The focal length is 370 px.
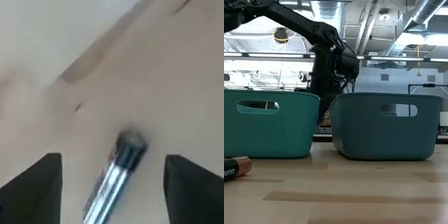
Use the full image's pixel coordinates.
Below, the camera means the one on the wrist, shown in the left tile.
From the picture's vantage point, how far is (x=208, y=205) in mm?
77

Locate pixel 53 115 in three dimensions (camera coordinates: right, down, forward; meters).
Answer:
(-0.027, 0.002, 0.170)

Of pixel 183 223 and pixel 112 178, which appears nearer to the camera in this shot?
pixel 183 223

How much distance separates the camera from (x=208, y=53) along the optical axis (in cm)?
14.9

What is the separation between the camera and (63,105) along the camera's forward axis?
0.549ft

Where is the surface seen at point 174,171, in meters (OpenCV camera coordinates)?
(0.016, 0.015, 0.096)

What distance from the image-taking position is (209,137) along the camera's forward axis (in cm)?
16.2

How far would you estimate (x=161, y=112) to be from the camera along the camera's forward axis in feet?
0.528

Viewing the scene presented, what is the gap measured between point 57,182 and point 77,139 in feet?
0.272

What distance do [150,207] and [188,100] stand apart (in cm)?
5.7

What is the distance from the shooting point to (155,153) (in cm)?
16.8

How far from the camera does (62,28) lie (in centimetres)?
15.4

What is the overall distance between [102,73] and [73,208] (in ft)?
0.240

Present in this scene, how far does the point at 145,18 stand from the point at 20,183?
9.2 cm

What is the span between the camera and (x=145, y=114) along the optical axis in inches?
6.40

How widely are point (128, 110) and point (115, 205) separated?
0.050 metres

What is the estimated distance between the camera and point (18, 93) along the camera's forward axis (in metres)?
0.168

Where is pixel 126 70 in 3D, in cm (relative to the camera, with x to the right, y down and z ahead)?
(0.6, -1.8, 15.7)

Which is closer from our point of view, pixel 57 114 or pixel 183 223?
pixel 183 223
